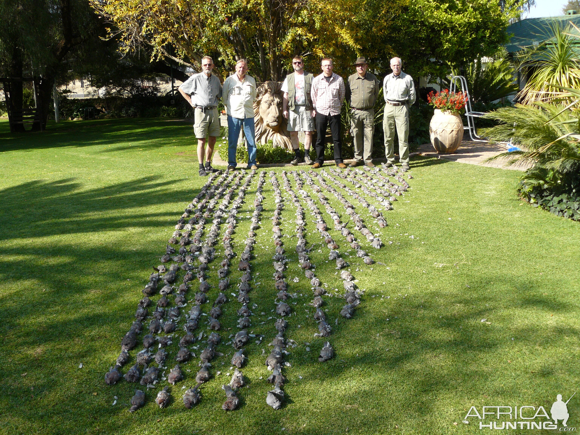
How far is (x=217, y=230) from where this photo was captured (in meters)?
5.71

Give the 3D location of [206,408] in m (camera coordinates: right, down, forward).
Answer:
(-0.48, 1.09, 2.69)

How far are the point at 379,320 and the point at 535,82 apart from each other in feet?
28.6

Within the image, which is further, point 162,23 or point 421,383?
point 162,23

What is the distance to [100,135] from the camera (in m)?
19.5

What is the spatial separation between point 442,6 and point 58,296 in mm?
12665

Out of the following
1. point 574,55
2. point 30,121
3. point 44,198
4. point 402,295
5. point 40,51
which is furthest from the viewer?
point 30,121

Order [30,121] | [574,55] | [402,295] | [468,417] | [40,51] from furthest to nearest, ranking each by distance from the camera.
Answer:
[30,121] > [40,51] > [574,55] > [402,295] > [468,417]

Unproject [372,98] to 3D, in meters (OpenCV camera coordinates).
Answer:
(1.57, -2.28, 8.95)

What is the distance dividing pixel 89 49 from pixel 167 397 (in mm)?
21313

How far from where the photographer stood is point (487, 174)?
26.9 feet

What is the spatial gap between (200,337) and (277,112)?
8063 millimetres

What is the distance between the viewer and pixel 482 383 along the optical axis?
276cm

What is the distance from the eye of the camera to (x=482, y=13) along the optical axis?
13.3m

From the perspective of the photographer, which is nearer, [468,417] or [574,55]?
[468,417]

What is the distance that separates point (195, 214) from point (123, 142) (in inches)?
441

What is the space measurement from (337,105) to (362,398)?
7.07 metres

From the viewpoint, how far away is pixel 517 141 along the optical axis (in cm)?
607

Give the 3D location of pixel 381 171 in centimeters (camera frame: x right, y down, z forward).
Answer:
(175, -88, 897)

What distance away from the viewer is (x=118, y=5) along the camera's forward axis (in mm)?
11648

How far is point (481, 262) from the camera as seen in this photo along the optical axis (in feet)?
14.7

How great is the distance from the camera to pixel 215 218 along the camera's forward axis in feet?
20.4

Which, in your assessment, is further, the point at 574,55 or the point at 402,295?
the point at 574,55
